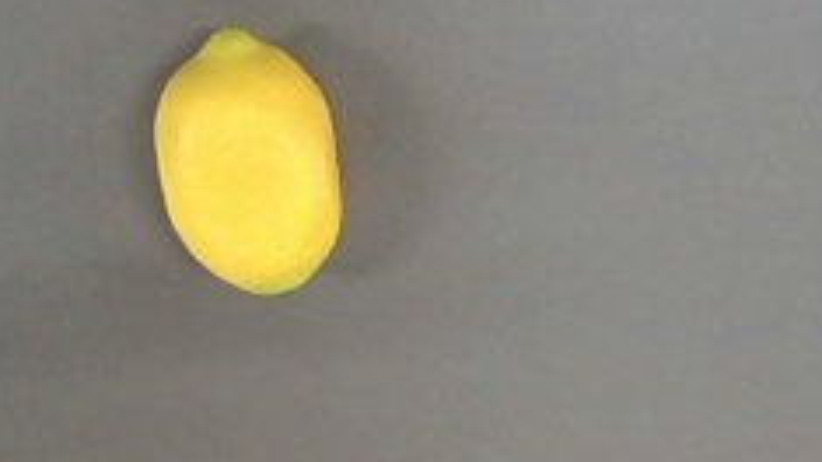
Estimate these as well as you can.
Sanity check: how long is the lemon really?
(A) 9.0 cm
(B) 4.1 cm
(C) 19.8 cm
(D) 43.4 cm
=> A
For my lab report, what is the width of the lemon?
(A) 11.1 cm
(B) 6.0 cm
(C) 3.2 cm
=> B
